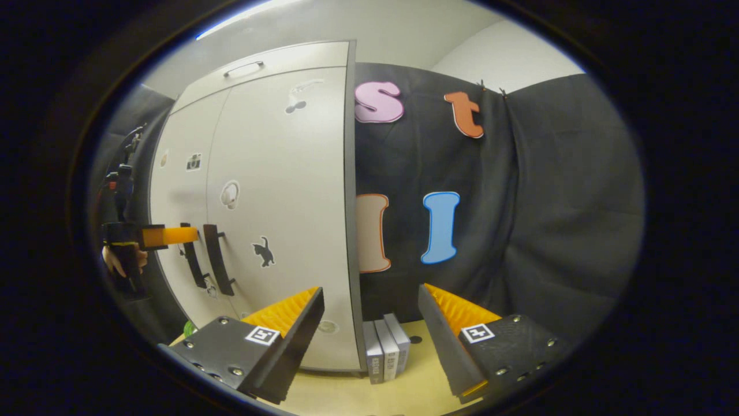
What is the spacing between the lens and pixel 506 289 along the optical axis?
0.69m

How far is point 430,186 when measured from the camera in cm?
63.8

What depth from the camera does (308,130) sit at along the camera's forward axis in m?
0.26

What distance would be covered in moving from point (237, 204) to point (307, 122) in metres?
0.19

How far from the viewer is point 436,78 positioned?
0.59 metres

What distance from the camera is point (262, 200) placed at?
25.6cm

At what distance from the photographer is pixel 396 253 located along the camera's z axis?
66.8cm

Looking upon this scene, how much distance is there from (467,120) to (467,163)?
21.6cm

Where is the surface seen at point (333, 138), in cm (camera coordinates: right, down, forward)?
(-6.1, -13.4, 27.3)

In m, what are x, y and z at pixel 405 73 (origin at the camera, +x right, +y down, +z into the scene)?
(0.145, -0.675, 0.575)

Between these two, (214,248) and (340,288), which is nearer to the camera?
(214,248)

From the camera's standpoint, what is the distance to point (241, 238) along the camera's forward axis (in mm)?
251

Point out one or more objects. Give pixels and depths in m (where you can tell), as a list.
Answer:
- black cloth wall (519,231): 0.626 m
- yellowish floor (346,392)

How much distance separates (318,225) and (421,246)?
0.50m

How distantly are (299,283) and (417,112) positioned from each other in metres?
0.71

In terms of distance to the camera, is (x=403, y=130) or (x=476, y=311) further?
(x=403, y=130)

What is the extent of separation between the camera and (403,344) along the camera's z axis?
0.36 m

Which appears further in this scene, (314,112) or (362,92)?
(362,92)
